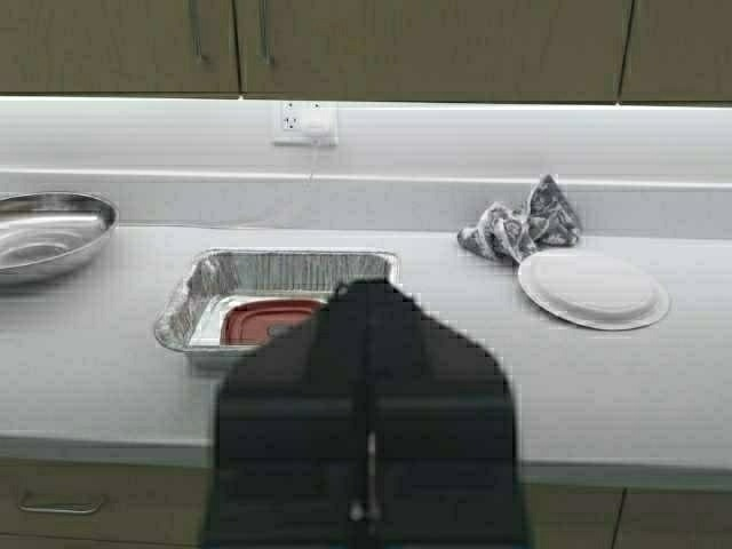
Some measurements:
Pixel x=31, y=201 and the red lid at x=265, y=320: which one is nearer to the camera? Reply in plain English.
Of pixel x=31, y=201 and the red lid at x=265, y=320, nearest the camera position is the red lid at x=265, y=320.
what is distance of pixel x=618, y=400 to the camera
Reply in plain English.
Measured from the camera, pixel x=618, y=400 is 79.4cm away.
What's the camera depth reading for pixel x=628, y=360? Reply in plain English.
Pixel x=628, y=360 lies at roughly 86.2cm from the camera.
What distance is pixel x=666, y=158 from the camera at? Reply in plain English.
The range from the camera to pixel x=666, y=158 is 111.4cm.
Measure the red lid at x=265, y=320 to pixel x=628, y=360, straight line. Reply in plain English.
The real-world distance between the red lid at x=265, y=320 and pixel x=628, y=360 is approximately 44.3cm.
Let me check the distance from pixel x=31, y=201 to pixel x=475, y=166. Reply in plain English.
As the crow flies, pixel x=31, y=201 to pixel x=475, y=166 is 71.2cm.
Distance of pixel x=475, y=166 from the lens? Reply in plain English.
Looking through the camera, pixel x=475, y=166 is about 115.0cm away.
